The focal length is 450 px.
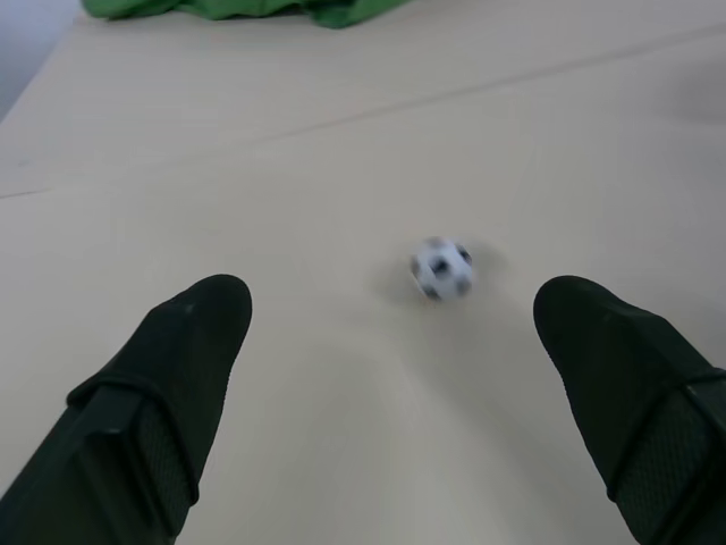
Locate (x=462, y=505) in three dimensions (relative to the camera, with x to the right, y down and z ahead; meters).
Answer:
(0.023, 0.055, 0.105)

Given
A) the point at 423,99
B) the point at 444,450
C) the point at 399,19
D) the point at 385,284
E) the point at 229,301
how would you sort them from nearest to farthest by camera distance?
the point at 229,301
the point at 444,450
the point at 385,284
the point at 423,99
the point at 399,19

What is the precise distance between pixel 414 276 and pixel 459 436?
0.224 ft

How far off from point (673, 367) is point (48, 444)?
3.37 inches

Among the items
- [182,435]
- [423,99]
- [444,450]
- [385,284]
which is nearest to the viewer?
[182,435]

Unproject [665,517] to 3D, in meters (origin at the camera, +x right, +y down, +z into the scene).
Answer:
(0.042, 0.034, 0.062)

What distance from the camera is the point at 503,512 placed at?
0.10 meters

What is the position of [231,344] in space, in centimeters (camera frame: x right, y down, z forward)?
(-2.6, 1.4, 9.0)

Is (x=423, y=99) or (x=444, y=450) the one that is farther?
(x=423, y=99)

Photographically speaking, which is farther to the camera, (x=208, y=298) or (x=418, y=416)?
(x=418, y=416)

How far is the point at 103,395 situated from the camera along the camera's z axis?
0.06 m

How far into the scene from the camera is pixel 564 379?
9.1cm

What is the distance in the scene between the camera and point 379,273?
6.95 inches

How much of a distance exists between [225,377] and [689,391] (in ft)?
0.24

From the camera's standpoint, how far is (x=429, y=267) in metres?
0.17

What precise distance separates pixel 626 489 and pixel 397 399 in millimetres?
73

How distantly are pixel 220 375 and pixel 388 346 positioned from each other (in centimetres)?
7.8

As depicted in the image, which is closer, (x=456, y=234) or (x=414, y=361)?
(x=414, y=361)

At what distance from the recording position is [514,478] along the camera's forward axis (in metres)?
0.10

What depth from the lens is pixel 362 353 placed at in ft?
0.49

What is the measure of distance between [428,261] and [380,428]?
0.07m

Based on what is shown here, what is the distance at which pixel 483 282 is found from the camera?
0.539 feet

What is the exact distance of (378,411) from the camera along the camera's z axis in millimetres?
132
